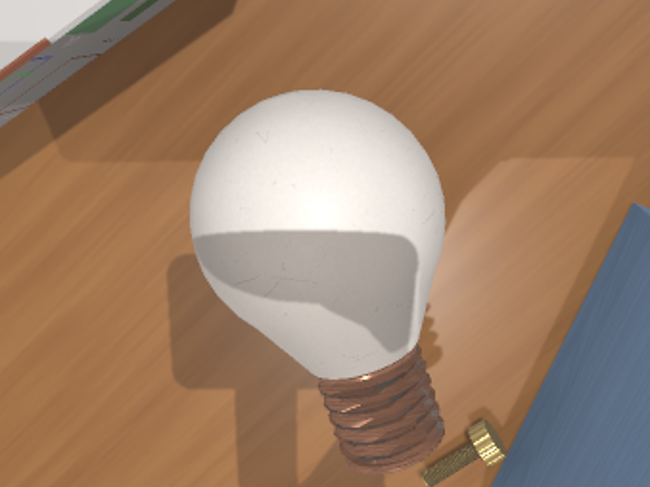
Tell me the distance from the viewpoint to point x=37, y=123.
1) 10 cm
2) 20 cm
2)

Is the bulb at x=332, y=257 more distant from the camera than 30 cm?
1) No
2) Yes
1)

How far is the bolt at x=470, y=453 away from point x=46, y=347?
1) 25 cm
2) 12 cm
2)

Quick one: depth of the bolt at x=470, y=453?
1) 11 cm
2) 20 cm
2)

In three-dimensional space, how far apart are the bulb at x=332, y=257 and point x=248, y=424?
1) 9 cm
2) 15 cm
1)

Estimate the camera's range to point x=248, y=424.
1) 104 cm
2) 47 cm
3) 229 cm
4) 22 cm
4)

